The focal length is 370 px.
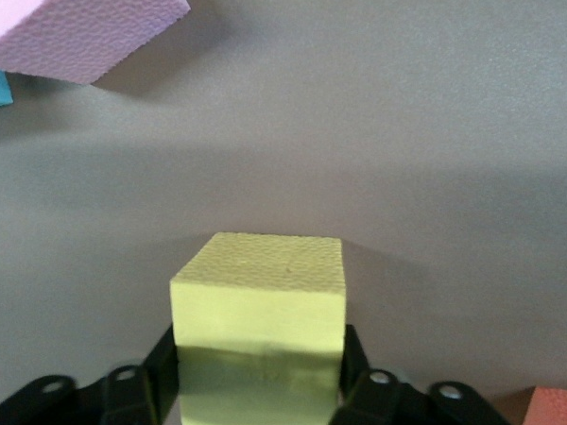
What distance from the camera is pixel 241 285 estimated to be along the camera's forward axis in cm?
11.9

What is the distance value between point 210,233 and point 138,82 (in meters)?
0.077

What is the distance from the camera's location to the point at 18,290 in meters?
0.204

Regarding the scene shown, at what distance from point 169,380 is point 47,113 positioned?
0.450ft

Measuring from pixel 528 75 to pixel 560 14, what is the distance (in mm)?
23

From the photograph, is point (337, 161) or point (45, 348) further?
point (45, 348)

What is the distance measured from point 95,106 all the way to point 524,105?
0.620 feet

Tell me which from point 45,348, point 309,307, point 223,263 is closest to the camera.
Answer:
point 309,307

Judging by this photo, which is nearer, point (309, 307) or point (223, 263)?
point (309, 307)

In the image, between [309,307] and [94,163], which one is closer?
[309,307]

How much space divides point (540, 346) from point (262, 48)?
19.0 cm

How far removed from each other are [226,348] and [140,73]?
0.412 feet

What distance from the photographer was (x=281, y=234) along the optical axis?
17.6cm

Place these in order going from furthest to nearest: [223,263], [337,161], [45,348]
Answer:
[45,348]
[337,161]
[223,263]

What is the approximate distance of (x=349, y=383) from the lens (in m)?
0.122

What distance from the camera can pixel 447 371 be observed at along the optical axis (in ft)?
0.603

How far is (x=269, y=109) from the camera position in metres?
0.162

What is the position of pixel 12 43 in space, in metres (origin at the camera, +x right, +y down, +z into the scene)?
(-0.084, -0.053, 0.114)

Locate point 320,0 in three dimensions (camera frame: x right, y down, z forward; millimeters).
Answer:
(15, -87, 149)

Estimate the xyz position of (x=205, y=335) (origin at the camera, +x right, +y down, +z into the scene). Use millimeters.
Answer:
(-26, 42, 124)

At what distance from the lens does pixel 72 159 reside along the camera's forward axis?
18.0cm

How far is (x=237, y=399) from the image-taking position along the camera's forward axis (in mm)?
128

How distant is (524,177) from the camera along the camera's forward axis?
6.16 inches
